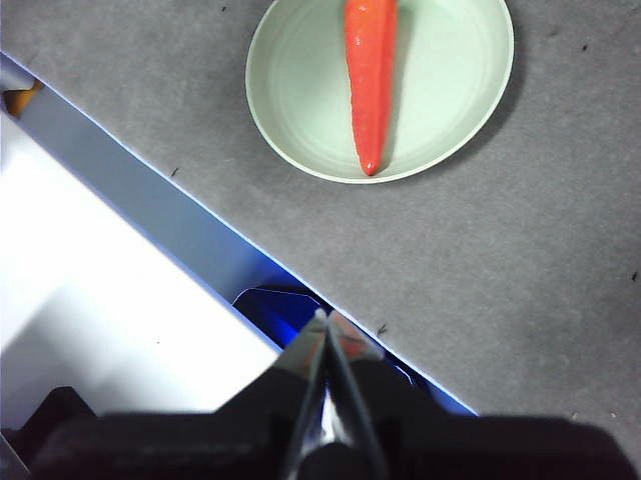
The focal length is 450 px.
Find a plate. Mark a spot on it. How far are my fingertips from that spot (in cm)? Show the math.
Where the fingertips would meet: pixel (328, 325), depth ≈ 13.4 cm
Plate: pixel (442, 111), depth ≈ 33.6 cm
Forward = object depth − fingertip depth = 33.6 − 13.4 = 20.2 cm
Right of the fingertips ≈ 8.4 cm
Down from the fingertips ≈ -12.0 cm
Total distance = √(forward² + right² + down²) = √(20.2² + 8.4² + (-12.0)²) = 25.0 cm
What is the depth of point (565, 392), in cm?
27.9
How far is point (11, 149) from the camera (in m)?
0.439
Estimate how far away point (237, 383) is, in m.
0.332
